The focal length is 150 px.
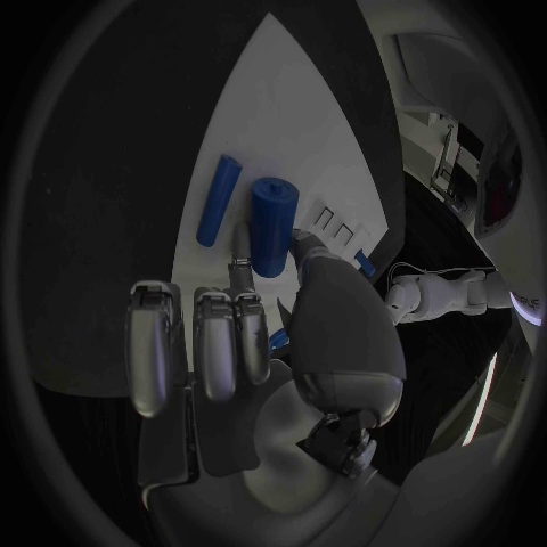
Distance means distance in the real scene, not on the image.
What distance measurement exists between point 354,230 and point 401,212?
0.231 m

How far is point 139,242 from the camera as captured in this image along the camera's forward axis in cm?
9.1

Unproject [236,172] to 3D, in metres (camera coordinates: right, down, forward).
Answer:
(-0.019, -0.048, 0.083)

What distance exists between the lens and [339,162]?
0.424 feet

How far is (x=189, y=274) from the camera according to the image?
129 millimetres

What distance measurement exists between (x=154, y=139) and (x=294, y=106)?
9.3 cm

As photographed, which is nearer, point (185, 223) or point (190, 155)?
point (190, 155)

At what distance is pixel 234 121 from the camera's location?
7.5 centimetres

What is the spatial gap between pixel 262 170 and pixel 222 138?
0.036m

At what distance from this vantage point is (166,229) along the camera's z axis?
0.321 ft

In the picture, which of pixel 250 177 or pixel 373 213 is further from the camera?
pixel 373 213

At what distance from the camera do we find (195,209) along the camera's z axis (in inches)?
3.86

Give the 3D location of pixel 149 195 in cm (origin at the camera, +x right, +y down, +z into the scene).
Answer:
(-7.9, -4.1, 7.8)

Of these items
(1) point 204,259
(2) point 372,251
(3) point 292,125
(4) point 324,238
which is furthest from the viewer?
(2) point 372,251

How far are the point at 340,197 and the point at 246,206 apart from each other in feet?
0.372

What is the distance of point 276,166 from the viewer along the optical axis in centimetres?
10.7

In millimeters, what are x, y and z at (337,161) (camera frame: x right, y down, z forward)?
(68, -89, 128)

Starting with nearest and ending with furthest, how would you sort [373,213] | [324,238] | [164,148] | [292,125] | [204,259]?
[164,148] → [292,125] → [204,259] → [324,238] → [373,213]

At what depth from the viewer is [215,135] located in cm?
7.5

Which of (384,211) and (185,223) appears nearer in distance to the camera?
(185,223)

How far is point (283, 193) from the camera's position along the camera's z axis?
9.9 centimetres

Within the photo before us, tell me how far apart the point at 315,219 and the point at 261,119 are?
0.332ft
